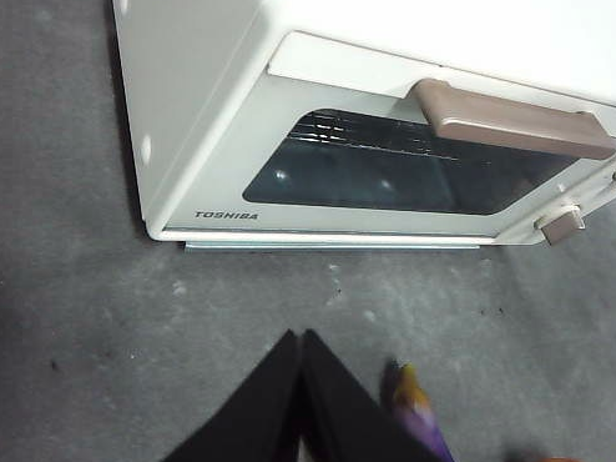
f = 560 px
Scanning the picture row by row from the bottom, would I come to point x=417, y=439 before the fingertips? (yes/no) Yes
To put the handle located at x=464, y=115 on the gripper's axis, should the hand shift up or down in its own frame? Up
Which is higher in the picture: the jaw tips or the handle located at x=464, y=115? The handle located at x=464, y=115
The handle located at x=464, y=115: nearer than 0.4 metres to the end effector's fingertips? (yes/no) Yes
